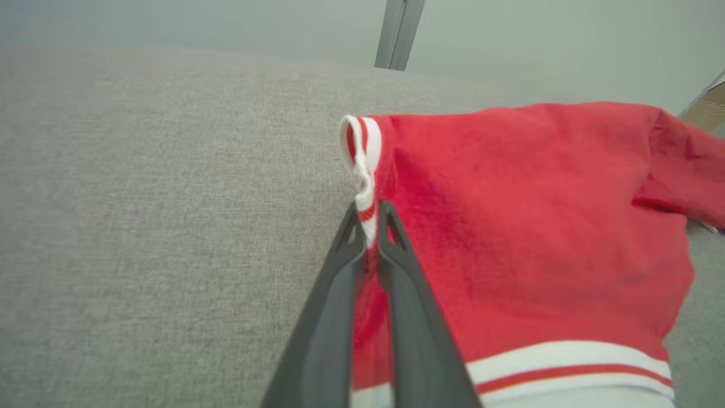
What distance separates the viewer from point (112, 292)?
114mm

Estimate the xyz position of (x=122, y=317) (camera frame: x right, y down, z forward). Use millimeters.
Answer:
(-98, 50, 109)

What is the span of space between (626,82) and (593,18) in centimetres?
26.2

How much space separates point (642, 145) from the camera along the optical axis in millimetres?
179

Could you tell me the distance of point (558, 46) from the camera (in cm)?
63.0

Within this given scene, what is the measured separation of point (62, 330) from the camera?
0.102 metres

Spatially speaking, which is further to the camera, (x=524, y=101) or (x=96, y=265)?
(x=524, y=101)

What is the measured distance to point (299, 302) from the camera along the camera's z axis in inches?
4.91

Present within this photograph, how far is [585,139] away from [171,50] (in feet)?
1.189

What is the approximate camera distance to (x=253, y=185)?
163 mm

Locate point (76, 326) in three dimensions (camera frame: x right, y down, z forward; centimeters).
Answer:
(-11.4, 5.3, 10.4)

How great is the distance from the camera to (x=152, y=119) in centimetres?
18.8

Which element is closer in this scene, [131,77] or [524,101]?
[131,77]

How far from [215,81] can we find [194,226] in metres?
0.154

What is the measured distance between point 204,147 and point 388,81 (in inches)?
7.72

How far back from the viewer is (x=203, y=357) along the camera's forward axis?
106 mm

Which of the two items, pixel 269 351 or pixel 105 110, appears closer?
pixel 269 351

